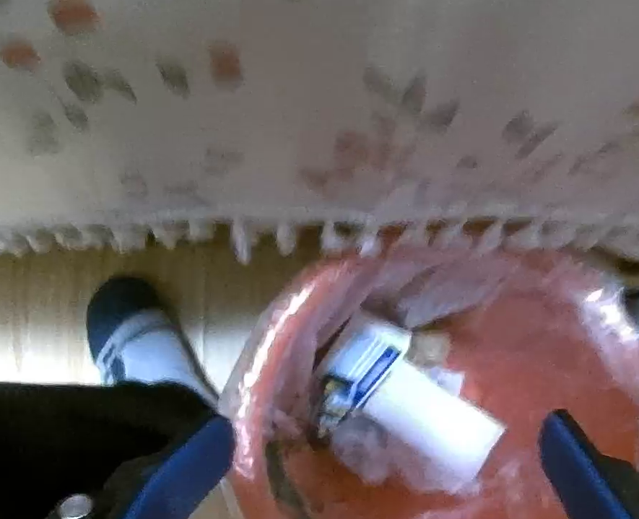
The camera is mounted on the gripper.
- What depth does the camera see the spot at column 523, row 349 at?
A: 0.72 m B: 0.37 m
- B: 0.37 m
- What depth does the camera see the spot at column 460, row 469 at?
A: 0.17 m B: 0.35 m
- B: 0.35 m
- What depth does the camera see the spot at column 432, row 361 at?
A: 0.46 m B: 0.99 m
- A: 0.46 m
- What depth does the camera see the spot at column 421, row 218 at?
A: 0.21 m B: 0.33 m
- A: 0.21 m
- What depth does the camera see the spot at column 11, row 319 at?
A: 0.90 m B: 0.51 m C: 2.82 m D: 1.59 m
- B: 0.51 m
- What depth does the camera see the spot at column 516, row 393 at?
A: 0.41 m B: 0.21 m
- A: 0.41 m
